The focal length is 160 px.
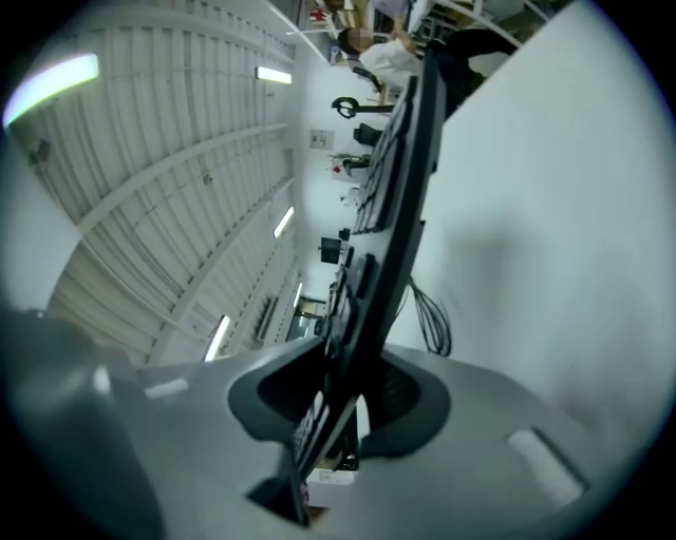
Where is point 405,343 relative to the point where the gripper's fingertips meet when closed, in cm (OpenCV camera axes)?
(14.3, 11.2, 19.7)

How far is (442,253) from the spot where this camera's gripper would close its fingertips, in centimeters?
22.2

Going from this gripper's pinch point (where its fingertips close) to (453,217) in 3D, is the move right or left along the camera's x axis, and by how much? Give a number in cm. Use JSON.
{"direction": "right", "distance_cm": 17.8}

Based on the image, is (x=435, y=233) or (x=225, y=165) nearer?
(x=435, y=233)

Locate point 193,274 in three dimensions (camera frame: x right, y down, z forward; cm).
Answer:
(-209.1, 13.5, 180.1)

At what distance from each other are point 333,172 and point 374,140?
1.15 metres

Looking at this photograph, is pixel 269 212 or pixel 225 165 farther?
pixel 269 212

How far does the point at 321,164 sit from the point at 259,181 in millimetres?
1645

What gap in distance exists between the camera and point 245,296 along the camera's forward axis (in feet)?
11.02

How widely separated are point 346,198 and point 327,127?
5.713ft

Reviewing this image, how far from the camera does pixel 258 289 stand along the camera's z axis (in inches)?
147.25

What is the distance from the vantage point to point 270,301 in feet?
15.54

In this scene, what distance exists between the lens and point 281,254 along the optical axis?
4.75 m

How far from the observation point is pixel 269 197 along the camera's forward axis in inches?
130.89

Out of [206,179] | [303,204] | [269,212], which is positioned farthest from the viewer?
[303,204]

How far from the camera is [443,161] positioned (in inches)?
9.30

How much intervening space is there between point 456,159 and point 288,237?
5304 millimetres

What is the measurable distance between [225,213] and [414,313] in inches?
117.13

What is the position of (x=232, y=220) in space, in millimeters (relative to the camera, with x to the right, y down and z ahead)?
(-1911, -790, 2470)

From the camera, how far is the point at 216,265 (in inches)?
79.80

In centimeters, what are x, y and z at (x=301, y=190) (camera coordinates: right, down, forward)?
(-114.5, -221.4, 437.9)

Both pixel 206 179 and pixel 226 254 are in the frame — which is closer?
pixel 206 179

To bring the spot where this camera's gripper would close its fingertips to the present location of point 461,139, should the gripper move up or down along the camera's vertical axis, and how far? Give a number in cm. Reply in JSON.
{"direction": "up", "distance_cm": 25.2}

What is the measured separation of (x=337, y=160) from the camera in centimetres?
320.3

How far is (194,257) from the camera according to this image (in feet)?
5.85

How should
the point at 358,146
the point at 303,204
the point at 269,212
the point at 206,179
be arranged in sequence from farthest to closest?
1. the point at 303,204
2. the point at 269,212
3. the point at 358,146
4. the point at 206,179

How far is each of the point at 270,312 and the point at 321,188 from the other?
3.83m
